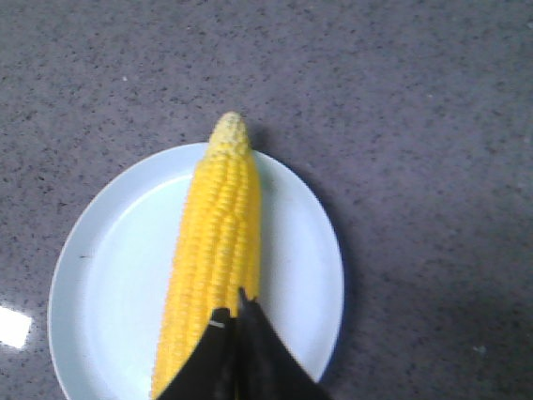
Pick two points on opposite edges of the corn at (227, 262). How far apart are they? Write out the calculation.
Actual size ≈ 4.6 cm
Endpoints: (175, 252), (258, 268)
Size in the image = √((258 - 175)² + (268 - 252)²) = 85 px
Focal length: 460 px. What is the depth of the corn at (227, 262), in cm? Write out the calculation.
Depth = focal length × actual size / size in the image = 460 × 4.6 / 85 = 24.9 cm
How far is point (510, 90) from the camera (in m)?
0.259
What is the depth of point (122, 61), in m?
0.365
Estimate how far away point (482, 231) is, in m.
0.243
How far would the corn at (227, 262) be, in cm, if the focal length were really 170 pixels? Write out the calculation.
Depth = focal length × actual size / size in the image = 170 × 4.6 / 85 = 9.2 cm
